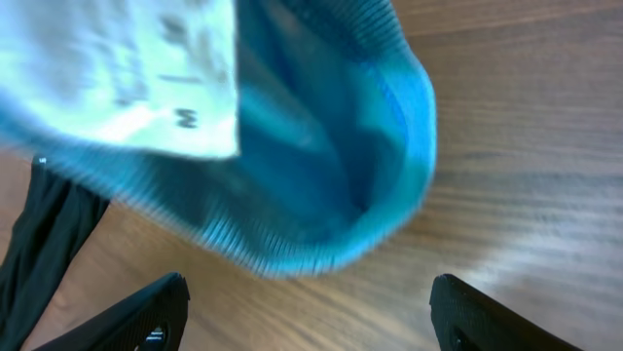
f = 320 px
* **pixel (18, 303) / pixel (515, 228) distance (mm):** 649
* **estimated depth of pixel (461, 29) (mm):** 243
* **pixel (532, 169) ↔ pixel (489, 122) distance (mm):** 41
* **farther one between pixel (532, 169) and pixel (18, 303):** pixel (18, 303)
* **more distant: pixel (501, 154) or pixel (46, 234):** pixel (46, 234)
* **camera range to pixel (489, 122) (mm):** 212
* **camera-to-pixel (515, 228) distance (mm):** 186
